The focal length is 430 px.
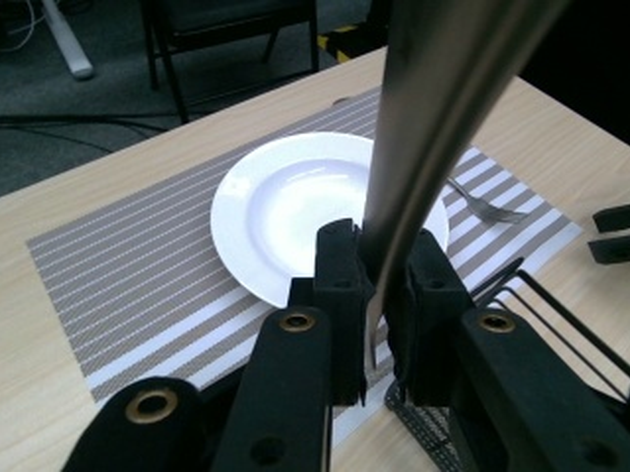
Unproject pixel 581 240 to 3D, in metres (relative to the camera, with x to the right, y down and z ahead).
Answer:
(0.272, 0.005, 0.420)

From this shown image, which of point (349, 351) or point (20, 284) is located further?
point (20, 284)

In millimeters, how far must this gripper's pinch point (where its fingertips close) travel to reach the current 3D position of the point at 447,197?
360

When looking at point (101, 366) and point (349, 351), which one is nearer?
point (349, 351)

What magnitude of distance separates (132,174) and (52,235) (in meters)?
0.095

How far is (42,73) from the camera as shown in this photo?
1541 mm

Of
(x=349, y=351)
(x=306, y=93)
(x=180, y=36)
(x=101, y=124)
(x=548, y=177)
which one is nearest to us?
(x=349, y=351)

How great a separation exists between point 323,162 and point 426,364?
1.207ft

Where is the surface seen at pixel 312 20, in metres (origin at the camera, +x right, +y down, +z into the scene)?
(-0.007, -0.601, 1.190)

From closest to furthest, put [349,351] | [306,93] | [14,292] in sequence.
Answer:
[349,351], [14,292], [306,93]

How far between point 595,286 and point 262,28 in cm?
103.4

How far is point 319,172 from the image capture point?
43.6cm

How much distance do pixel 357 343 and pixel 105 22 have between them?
209.0 cm

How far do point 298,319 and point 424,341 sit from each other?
0.025 metres

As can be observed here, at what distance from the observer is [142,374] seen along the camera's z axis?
326 millimetres

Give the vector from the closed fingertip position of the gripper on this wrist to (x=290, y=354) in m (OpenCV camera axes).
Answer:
(-0.019, 0.010, -0.050)

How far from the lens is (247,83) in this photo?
1.529m

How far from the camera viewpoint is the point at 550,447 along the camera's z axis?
0.152ft

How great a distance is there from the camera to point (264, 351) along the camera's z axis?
2.52 inches

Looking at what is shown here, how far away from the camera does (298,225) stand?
0.406m

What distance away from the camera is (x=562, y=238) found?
42.1cm

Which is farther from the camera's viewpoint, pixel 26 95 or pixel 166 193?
pixel 26 95

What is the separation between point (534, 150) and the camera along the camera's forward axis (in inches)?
19.62

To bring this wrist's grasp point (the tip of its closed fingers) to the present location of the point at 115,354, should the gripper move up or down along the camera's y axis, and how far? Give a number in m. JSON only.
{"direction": "down", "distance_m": 0.084}

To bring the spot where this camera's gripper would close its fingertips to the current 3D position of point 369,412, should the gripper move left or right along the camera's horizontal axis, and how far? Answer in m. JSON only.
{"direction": "right", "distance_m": 0.025}

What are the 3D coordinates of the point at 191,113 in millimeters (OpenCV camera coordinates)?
(-402, -404, 1422)

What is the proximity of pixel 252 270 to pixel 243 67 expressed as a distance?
1.408 metres
